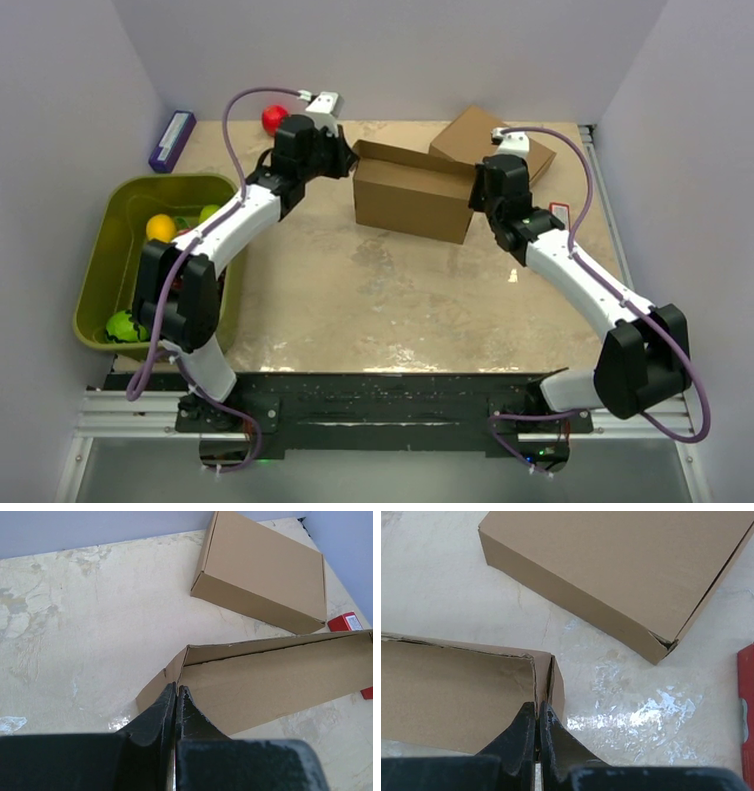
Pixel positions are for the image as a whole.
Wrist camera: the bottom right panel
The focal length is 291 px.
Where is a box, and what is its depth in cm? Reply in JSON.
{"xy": [410, 685], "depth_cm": 18.5}
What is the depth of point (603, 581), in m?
0.303
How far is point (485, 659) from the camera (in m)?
0.174
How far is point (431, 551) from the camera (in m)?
0.413
